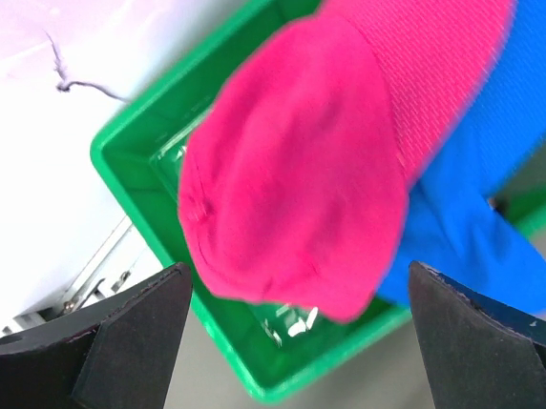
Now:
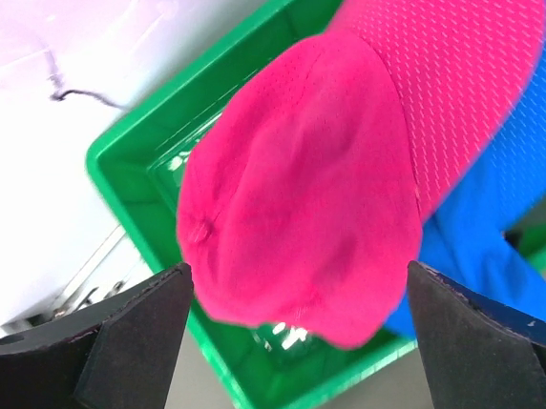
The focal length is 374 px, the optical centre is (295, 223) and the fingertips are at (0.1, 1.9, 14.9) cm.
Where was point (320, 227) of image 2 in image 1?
[311, 199]
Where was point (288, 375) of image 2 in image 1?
[291, 353]
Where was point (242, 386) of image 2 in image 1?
[246, 363]
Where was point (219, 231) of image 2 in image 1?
[217, 210]
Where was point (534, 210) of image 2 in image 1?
[516, 176]
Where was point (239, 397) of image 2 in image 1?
[243, 373]
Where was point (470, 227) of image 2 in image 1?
[454, 192]
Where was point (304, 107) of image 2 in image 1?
[293, 86]
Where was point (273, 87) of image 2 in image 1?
[264, 70]
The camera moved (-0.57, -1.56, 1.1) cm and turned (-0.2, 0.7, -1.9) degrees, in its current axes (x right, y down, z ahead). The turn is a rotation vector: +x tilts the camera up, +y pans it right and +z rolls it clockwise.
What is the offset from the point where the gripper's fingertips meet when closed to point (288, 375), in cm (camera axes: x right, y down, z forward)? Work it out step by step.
Same point in image 1: (291, 353)
Lens distortion: small
Without the rotation = (291, 353) rotated by (0.2, -0.7, 1.9) degrees = (282, 351)
Parallax in y = 351 - 375 = -24 px
Pixels from centre = 351 - 223 = 128 px
Depth = (focal length * move down - pixels from centre * move ahead) / parallax = (374 * (-1.56) - 128 * 1.1) / (-24) = (-583.44 - 140.8) / (-24) = -724.24 / (-24) = 30.2 cm
Right of the camera = (x - centre x) * depth / focal length = (288 - 295) * 30.2 / 374 = -0.6 cm
Down from the camera = (y - centre y) * depth / focal length = (375 - 223) * 30.2 / 374 = 12.3 cm
From the fingertips = (right, down, depth) - fingertips = (-0.6, 12.3, 30.2) - (0.1, 1.9, 14.9) = (-0.7, 10.4, 15.3) cm
Is that point where the fingertips would close? no
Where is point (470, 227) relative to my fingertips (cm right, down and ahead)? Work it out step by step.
Same point in image 1: (454, 192)
Lens distortion: small
Without the rotation = (454, 192) rotated by (0.2, -0.7, 1.9) degrees = (450, 196)
Parallax in y = 196 - 227 = -31 px
Pixels from centre = 196 - 223 = -27 px
Depth = (focal length * move down - pixels from centre * move ahead) / parallax = (374 * (-1.56) - (-27) * 1.1) / (-31) = (-583.44 - (-29.7)) / (-31) = -553.74 / (-31) = 17.9 cm
Right of the camera = (x - centre x) * depth / focal length = (470 - 295) * 17.9 / 374 = 8.4 cm
Down from the camera = (y - centre y) * depth / focal length = (227 - 223) * 17.9 / 374 = 0.2 cm
From the fingertips = (right, down, depth) - fingertips = (8.4, 0.2, 17.9) - (0.1, 1.9, 14.9) = (8.3, -1.7, 3.0) cm
Is that point where the fingertips would close? no
